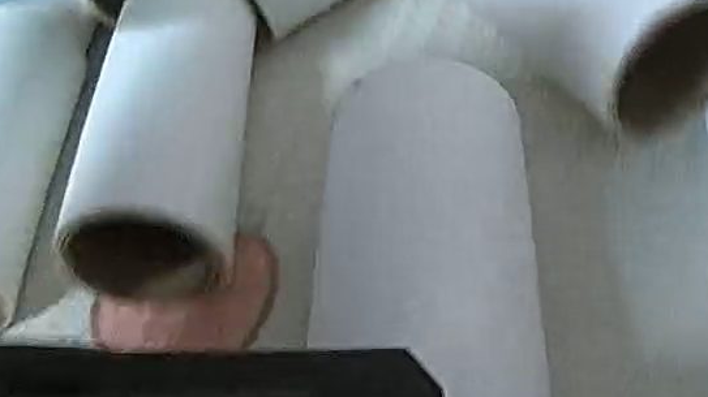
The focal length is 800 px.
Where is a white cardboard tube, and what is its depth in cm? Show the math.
Position in the image: (424, 221)
Opposite edges: (310, 320), (541, 320)
Span in the image = 541 - 310 = 231 px
Physical span ≈ 3.9 cm
Distance from the camera = focal length × physical span / span in the image = 800 × 3.9 / 231 = 13.5 cm
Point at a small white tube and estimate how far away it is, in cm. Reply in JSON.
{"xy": [127, 233], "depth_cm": 18.7}
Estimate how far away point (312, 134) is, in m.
0.200
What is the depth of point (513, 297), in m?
0.132
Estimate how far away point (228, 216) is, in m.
0.181
